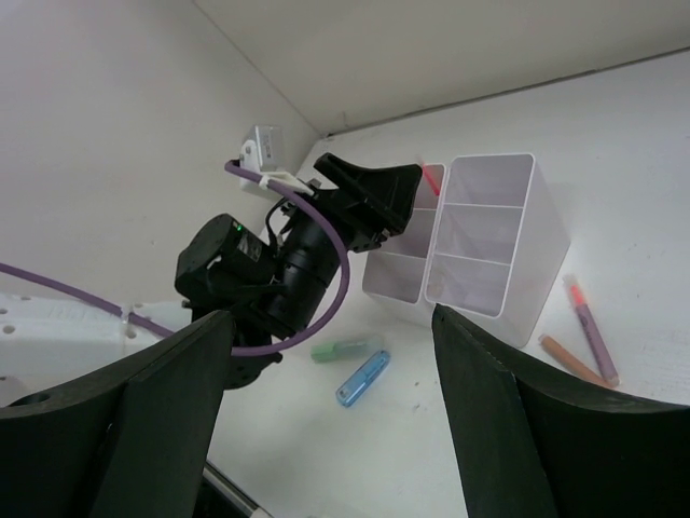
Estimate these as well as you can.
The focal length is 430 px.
Q: Is the white organizer located at x=499, y=242 positioned to the left or right of the gripper in this frame?
A: Right
Q: Which way should I jog the tool to line it up with the marker located at x=597, y=345, left or right?
A: Right
Q: How far should I advance the hand so its fingertips are level with the white organizer located at x=499, y=242?
A: Around 23.3 cm
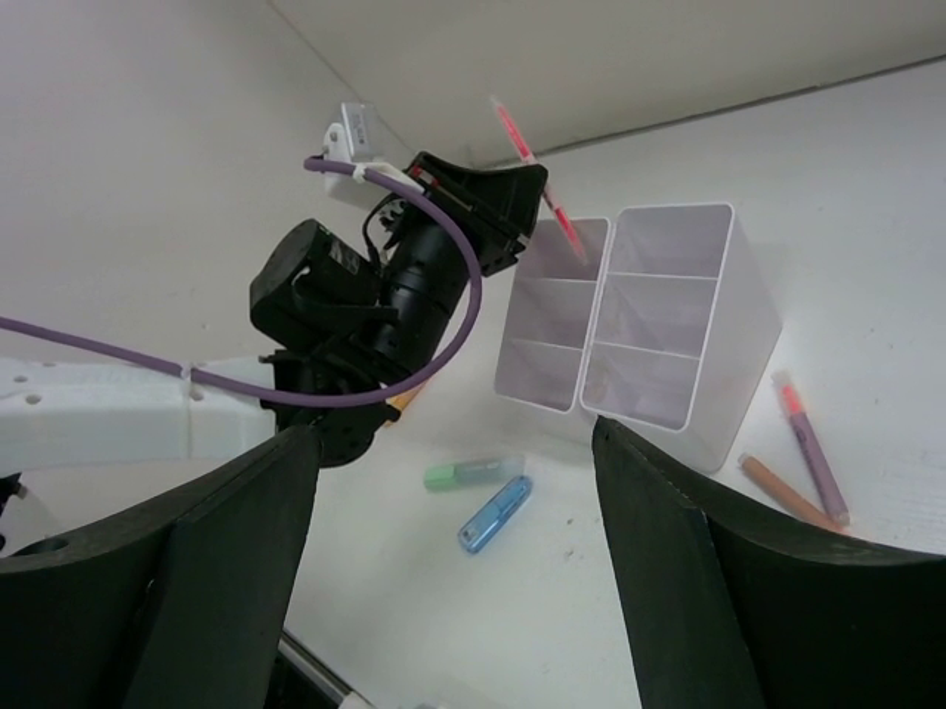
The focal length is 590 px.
Q: Is the white organizer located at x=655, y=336 positioned to the left or right of the gripper in this frame?
A: Right
Q: Which way should I jog the tool to line it up with the pen located at x=829, y=494, left or right?
A: Right
Q: How far should I advance the hand so its fingertips are level with the pen located at x=829, y=494?
A: Around 9.0 cm
